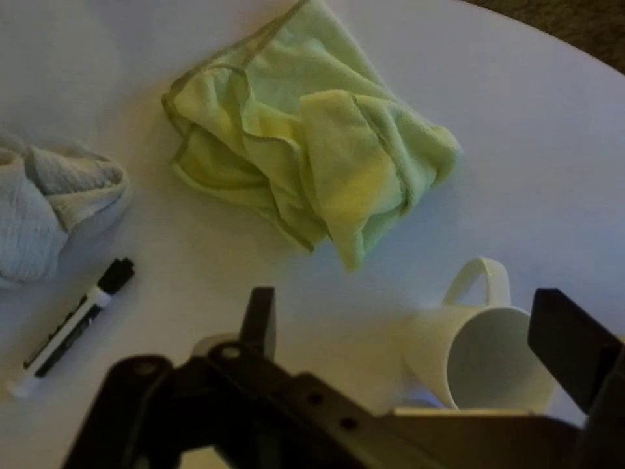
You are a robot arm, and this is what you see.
(1) depth of the point at x=586, y=316
Solution: about 13.3 cm
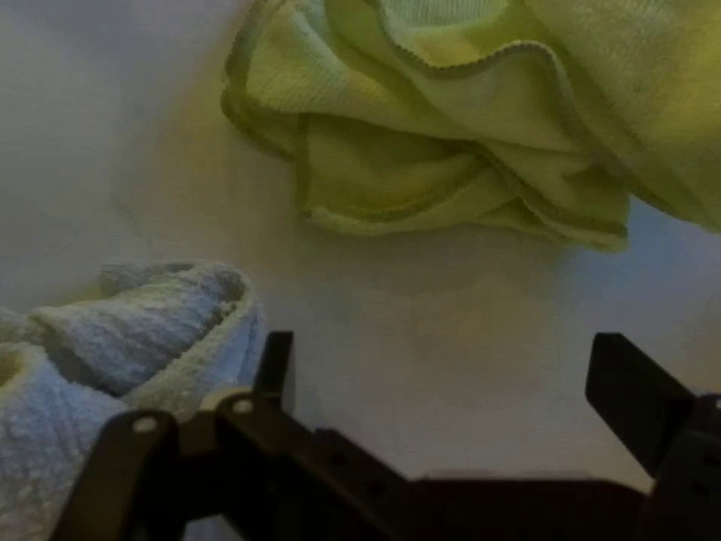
(2) depth of the point at x=427, y=194
Solution: about 21.4 cm
